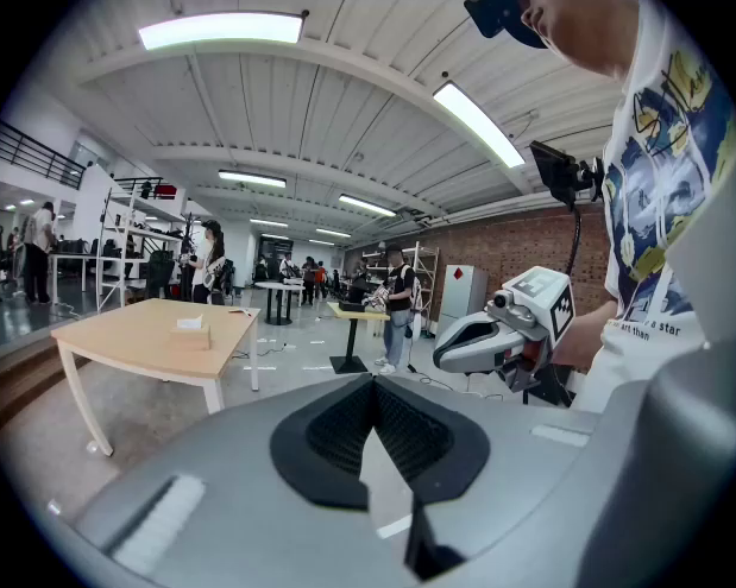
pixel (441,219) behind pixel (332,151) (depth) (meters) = 1.15
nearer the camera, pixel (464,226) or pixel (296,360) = pixel (296,360)
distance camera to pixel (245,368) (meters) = 1.67
